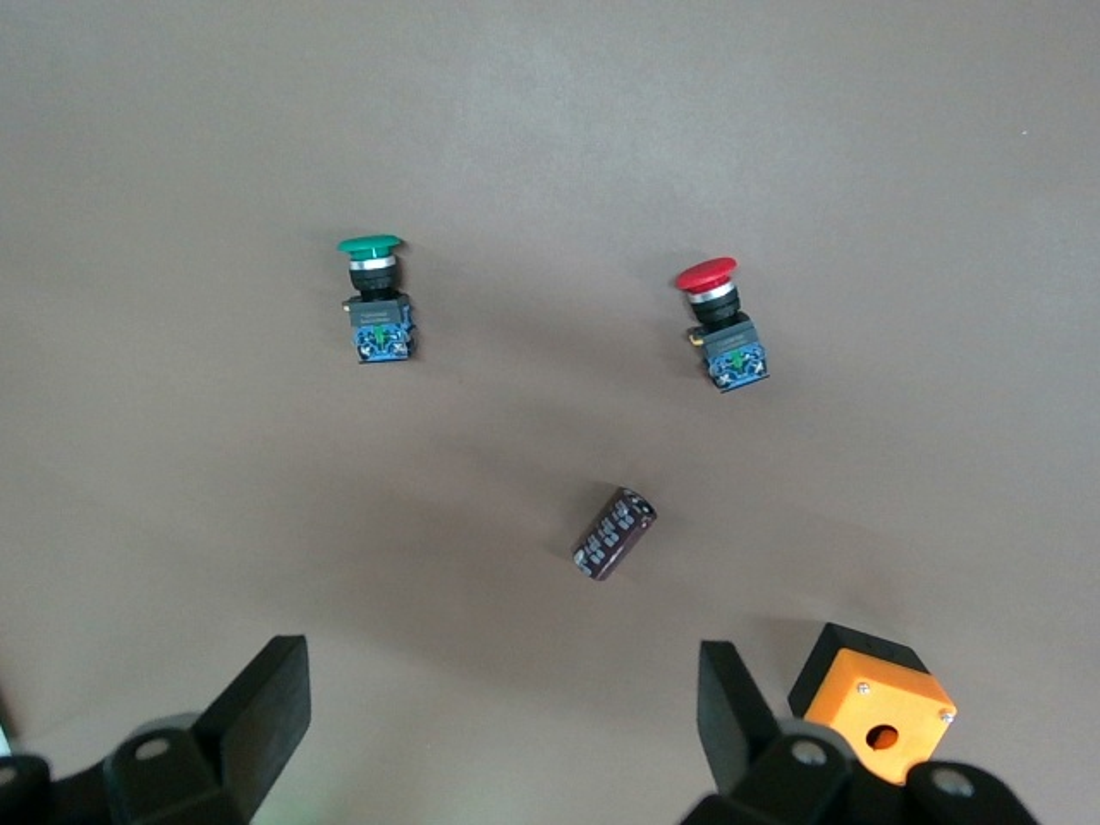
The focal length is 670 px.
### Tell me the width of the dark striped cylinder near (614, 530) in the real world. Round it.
Around 0.03 metres across.

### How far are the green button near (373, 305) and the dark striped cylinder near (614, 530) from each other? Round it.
They're about 0.22 metres apart.

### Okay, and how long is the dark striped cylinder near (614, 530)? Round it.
I'd put the dark striped cylinder near (614, 530) at 0.07 metres.

